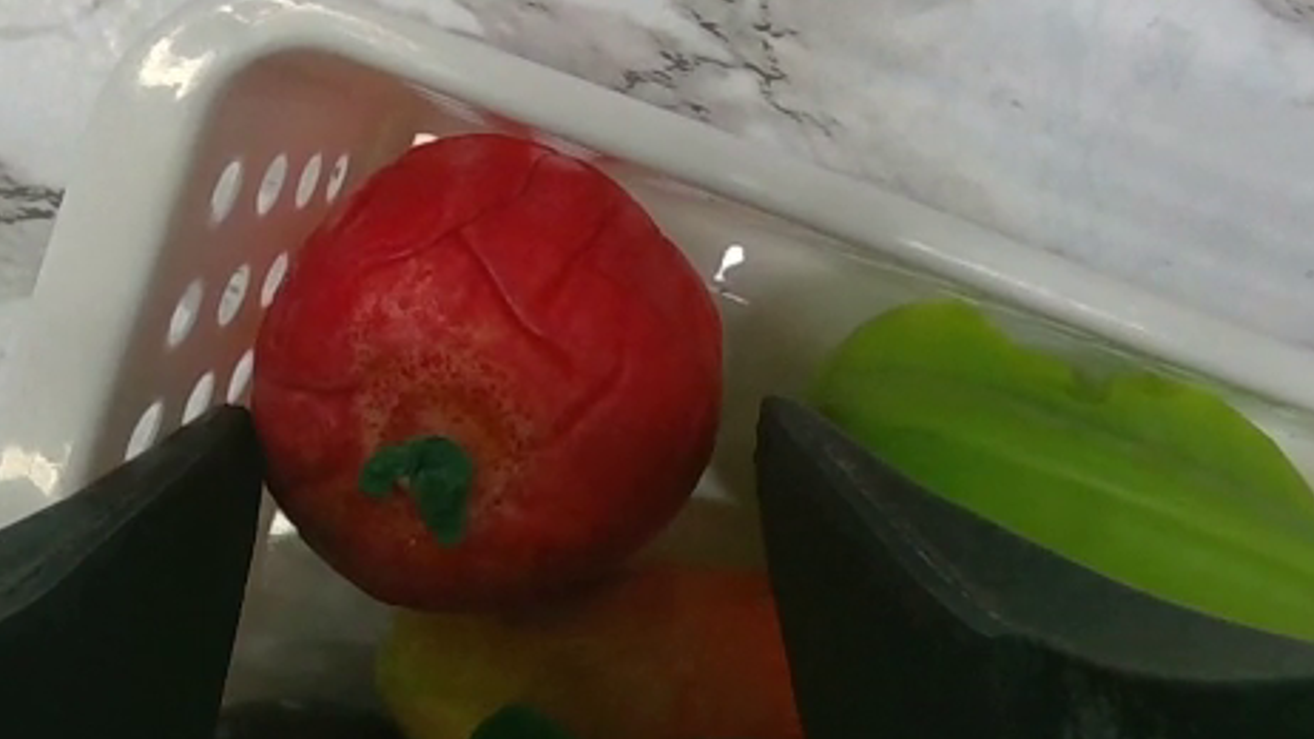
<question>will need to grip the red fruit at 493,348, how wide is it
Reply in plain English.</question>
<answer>A gripper closing on the red fruit at 493,348 needs an opening of about 5.7 centimetres.</answer>
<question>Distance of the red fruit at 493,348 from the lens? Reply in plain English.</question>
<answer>Measured from the camera, the red fruit at 493,348 is 12.5 centimetres away.</answer>
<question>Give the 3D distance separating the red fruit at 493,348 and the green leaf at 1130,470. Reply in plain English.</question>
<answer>The distance separating the red fruit at 493,348 and the green leaf at 1130,470 is roughly 8.4 centimetres.</answer>
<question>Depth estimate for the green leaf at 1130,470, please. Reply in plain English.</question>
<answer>From the viewpoint of this photo, the green leaf at 1130,470 is 14.2 centimetres away.</answer>
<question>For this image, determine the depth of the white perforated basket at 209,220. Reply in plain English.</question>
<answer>Seen from the camera, the white perforated basket at 209,220 lies at a depth of 12.7 centimetres.</answer>
